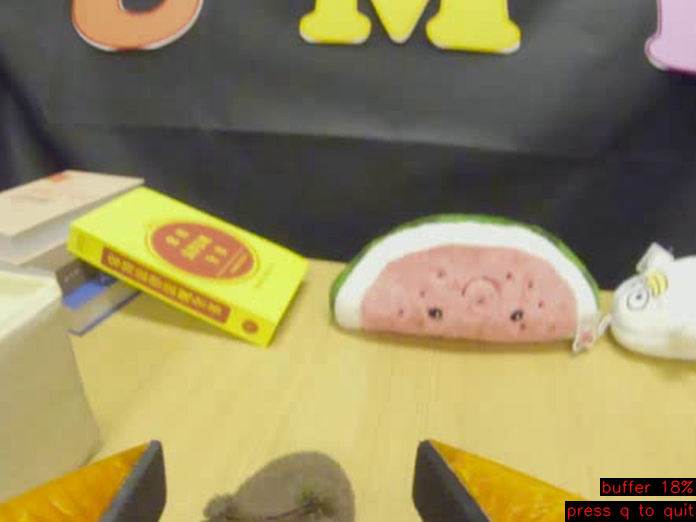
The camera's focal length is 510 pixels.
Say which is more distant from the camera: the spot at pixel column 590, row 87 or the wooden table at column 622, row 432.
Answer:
the spot at pixel column 590, row 87
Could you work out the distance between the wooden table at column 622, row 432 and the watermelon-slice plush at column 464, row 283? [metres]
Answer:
0.244m
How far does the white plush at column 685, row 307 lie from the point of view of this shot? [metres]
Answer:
0.461m
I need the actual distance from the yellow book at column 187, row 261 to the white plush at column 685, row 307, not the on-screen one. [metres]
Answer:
0.555m
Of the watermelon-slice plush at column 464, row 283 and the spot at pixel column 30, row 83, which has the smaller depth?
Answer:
the watermelon-slice plush at column 464, row 283
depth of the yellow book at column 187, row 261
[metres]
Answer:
0.546m
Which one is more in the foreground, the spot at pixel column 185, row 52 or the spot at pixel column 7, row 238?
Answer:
the spot at pixel column 7, row 238
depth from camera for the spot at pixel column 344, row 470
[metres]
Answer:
0.353m
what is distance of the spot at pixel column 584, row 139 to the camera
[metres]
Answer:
0.729m
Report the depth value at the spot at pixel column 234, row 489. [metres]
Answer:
0.320m
